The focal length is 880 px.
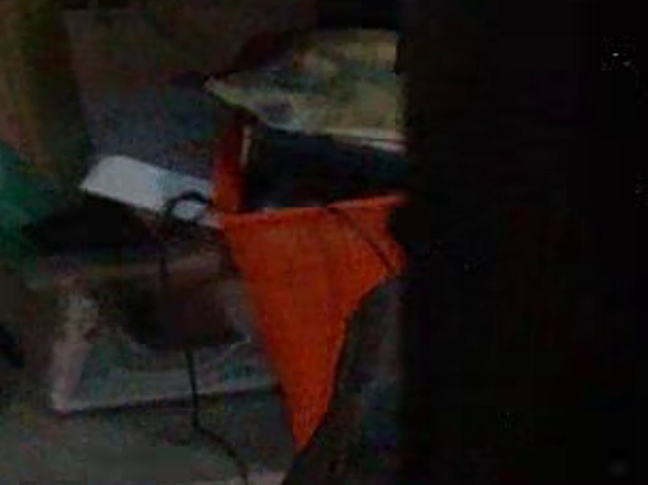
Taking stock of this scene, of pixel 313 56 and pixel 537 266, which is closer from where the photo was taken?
pixel 537 266

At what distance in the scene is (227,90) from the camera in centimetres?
55.7

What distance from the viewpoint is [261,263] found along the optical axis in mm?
481

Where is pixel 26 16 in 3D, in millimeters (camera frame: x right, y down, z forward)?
(-221, -170, 705)

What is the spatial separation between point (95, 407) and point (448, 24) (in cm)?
67.9

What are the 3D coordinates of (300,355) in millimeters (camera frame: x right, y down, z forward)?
(-13, 67, 515)

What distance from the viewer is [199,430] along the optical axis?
652 mm

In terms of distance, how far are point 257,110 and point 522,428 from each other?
0.511 metres

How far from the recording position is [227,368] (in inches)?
26.75

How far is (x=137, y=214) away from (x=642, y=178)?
1.881 feet

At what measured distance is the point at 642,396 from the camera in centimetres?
4.4

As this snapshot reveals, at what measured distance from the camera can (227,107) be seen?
552 millimetres

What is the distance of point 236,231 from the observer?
47.3cm

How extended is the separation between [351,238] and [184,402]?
10.86 inches

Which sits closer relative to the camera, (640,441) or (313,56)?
(640,441)

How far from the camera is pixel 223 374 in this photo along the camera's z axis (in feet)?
2.220

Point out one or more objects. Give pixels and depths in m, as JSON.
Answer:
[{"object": "dark bar", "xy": [604, 225], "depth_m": 0.042}]
